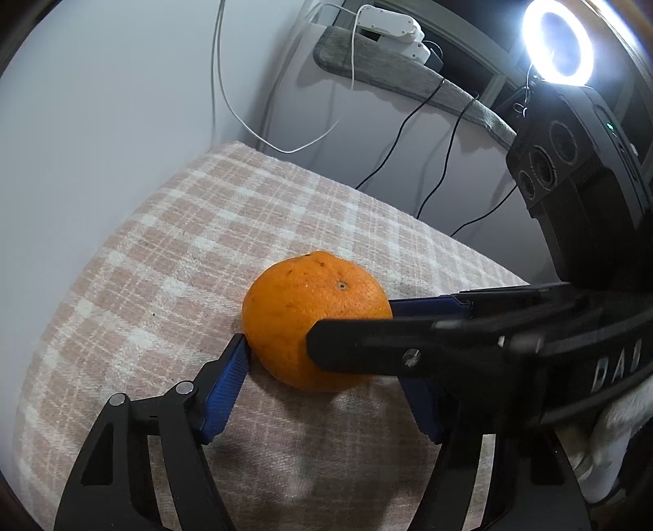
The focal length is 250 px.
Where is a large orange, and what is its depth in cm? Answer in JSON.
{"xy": [302, 290], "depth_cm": 10.1}
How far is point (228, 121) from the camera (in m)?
0.263
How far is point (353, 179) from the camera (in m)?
0.462
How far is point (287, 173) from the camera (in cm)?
25.7
